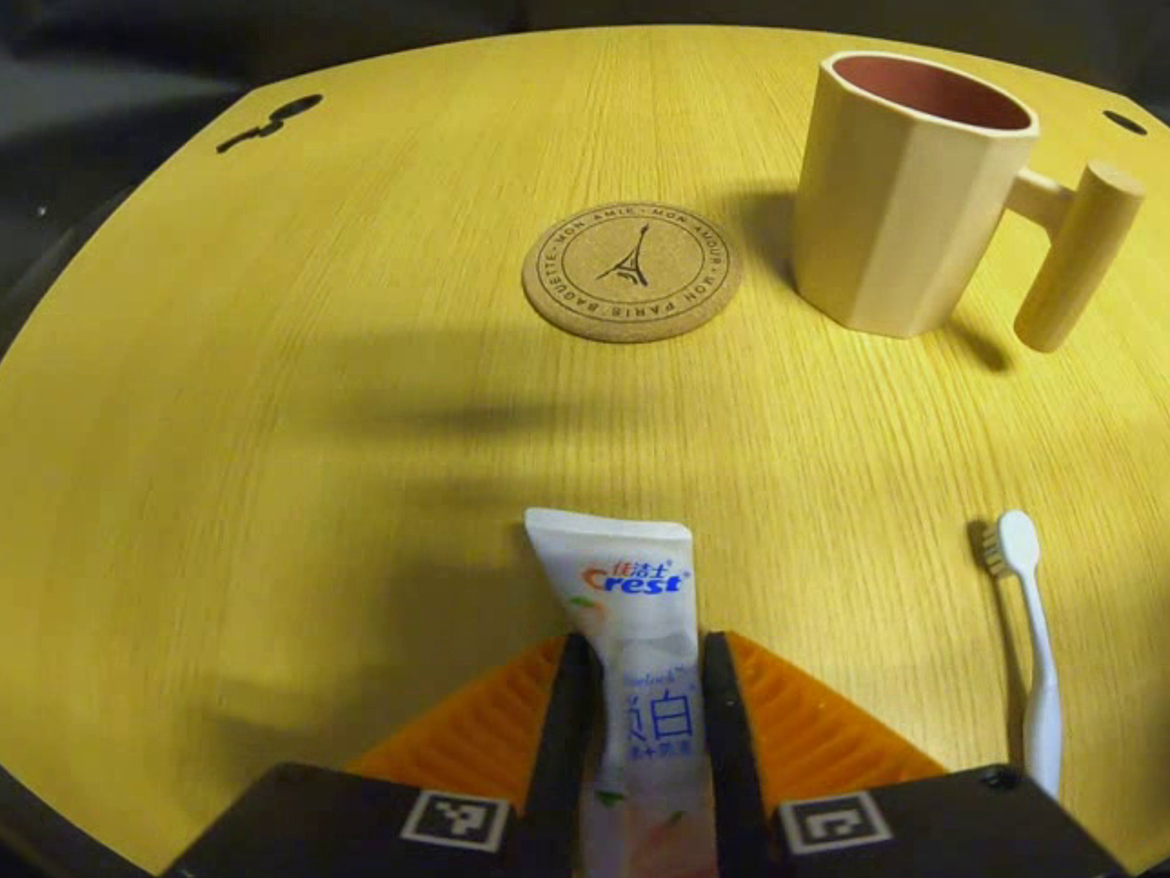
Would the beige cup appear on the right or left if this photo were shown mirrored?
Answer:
left
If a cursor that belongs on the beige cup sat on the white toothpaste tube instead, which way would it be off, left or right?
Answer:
left
